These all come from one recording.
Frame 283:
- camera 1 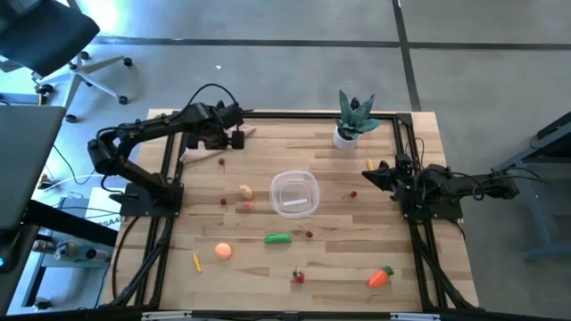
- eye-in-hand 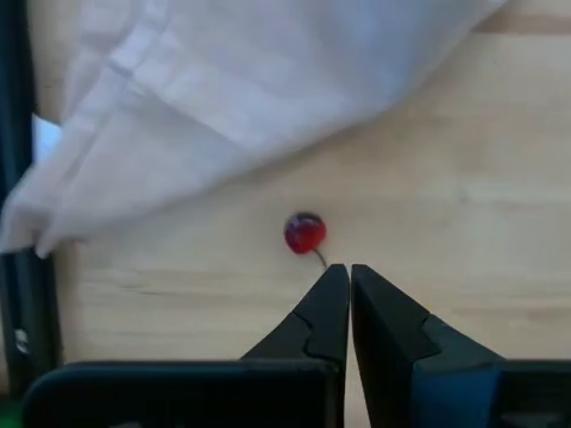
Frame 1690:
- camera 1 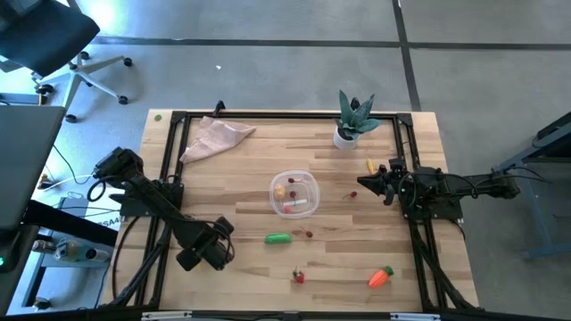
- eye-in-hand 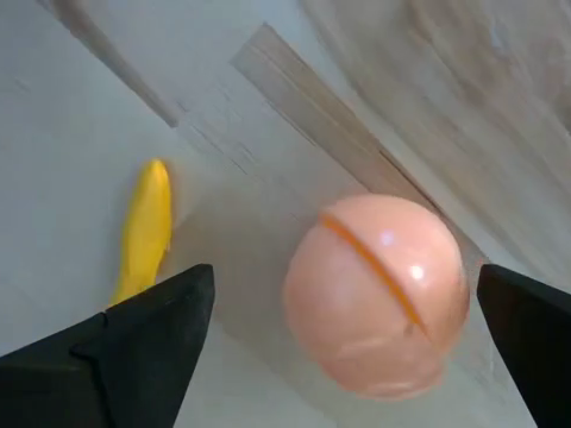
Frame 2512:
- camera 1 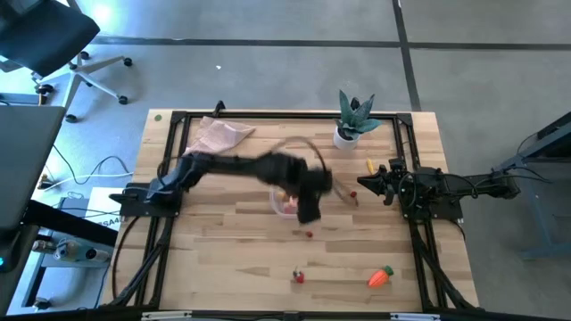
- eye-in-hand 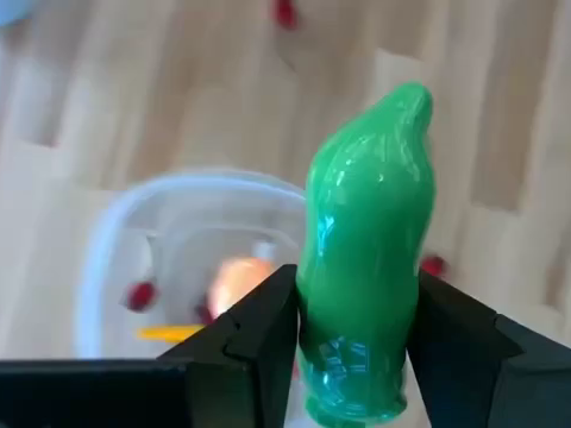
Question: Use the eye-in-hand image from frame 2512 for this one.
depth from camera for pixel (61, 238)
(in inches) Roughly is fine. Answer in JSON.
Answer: {"result_in": 12}

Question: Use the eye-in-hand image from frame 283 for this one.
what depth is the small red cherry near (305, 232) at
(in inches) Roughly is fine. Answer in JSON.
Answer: {"result_in": 8}

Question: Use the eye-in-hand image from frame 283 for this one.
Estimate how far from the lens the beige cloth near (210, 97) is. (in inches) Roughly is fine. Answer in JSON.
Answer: {"result_in": 8}

